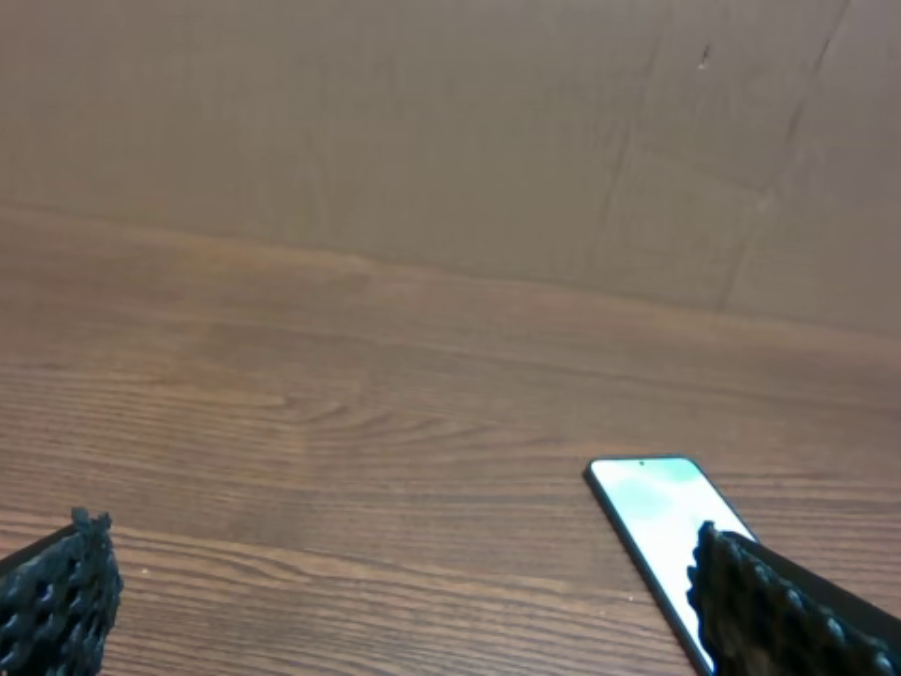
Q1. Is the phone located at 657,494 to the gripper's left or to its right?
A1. I'm going with right.

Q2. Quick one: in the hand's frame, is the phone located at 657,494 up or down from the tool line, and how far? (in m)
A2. The gripper should go 0.166 m down.

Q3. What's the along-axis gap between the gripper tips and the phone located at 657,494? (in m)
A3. About 0.209 m.

